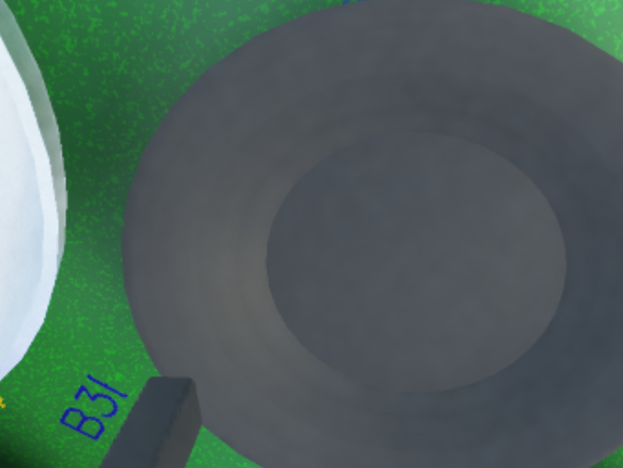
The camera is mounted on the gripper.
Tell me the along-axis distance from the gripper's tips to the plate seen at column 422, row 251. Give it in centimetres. 5.6
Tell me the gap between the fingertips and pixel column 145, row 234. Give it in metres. 0.087
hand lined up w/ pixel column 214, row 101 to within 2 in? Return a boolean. False
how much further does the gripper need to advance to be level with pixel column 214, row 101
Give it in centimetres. 4.3
